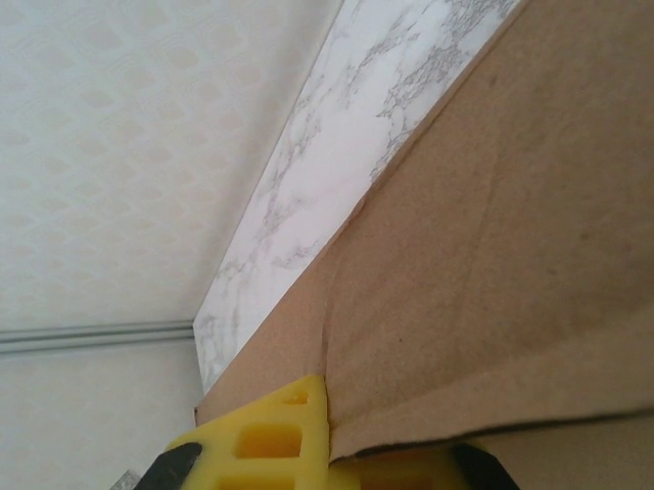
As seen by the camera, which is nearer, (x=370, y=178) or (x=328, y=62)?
(x=370, y=178)

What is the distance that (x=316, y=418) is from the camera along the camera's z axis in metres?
0.072

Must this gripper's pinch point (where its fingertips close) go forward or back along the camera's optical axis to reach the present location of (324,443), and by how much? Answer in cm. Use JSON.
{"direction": "back", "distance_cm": 2.9}

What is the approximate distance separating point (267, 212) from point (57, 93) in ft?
0.805

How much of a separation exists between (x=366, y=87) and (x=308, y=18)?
130 mm

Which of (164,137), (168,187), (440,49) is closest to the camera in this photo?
(440,49)

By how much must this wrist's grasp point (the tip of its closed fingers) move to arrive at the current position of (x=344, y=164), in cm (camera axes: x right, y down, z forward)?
(1.6, -11.2, 27.4)

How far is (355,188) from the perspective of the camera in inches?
13.95

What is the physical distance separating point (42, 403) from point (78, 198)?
1.247ft

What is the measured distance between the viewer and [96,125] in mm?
423

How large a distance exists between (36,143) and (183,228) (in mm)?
220

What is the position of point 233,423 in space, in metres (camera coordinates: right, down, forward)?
(-0.016, 0.031, 0.071)

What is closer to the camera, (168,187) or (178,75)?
(178,75)

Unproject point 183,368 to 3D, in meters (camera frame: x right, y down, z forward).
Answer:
(-0.282, 0.235, 0.787)

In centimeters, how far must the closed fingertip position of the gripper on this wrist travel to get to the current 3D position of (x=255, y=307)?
44.8

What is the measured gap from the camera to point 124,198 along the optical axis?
51.6cm

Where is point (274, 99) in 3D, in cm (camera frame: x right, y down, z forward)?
(-6.2, -17.7, 47.5)

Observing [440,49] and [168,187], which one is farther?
[168,187]

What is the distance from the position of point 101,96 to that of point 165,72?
0.221 ft

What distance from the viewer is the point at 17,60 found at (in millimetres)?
352

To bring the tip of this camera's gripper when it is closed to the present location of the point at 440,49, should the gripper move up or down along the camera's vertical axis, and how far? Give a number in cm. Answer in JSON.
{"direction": "up", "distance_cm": 17.3}

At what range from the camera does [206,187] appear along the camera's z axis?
0.551 m

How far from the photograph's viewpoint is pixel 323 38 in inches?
16.38

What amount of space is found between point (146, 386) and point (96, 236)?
0.327 meters

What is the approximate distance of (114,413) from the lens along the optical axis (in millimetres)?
683

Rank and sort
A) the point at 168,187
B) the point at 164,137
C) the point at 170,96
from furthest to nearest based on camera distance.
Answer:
1. the point at 168,187
2. the point at 164,137
3. the point at 170,96

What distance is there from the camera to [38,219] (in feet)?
1.625
